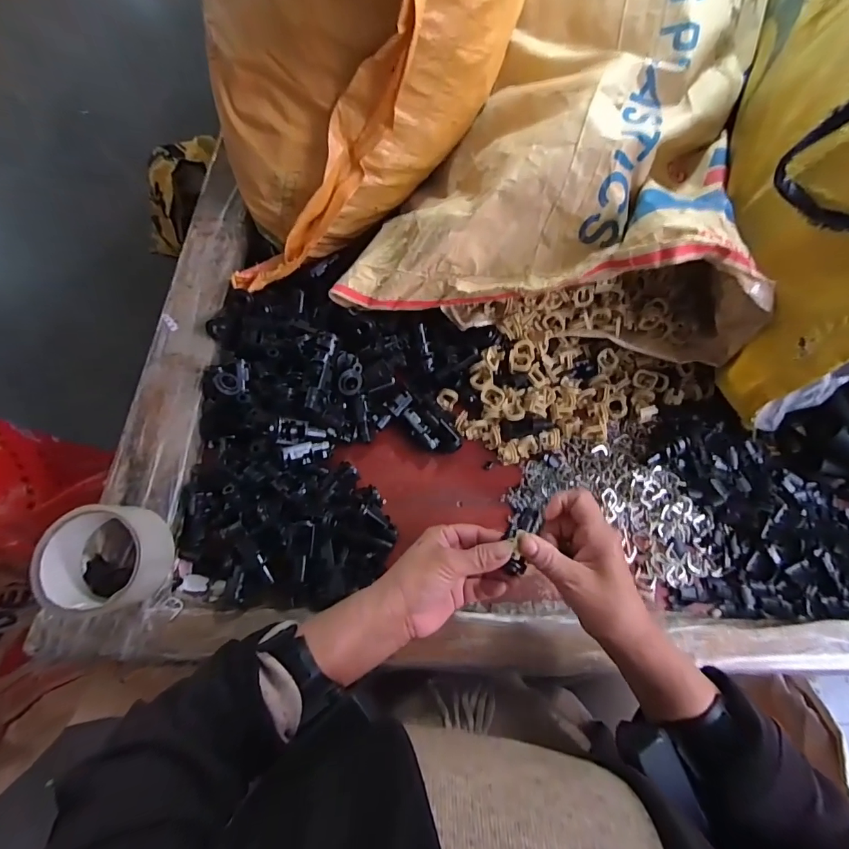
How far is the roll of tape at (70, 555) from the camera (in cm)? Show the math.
Opposite edges: (31, 560), (175, 560)
True span ≈ 12.3 cm
Span in pixels = 175 - 31 = 144 px
Focal length ≈ 440 px
Distance from the camera = focal length · true span / span in pixels = 440 · 12.3 / 144 = 37.6 cm
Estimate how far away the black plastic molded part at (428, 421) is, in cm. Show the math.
Opposite edges: (402, 392), (453, 453)
True span ≈ 8.6 cm
Span in pixels = √((453 - 402)² + (453 - 392)²) = 80 px
Distance from the camera = focal length · true span / span in pixels = 440 · 8.6 / 80 = 47.3 cm
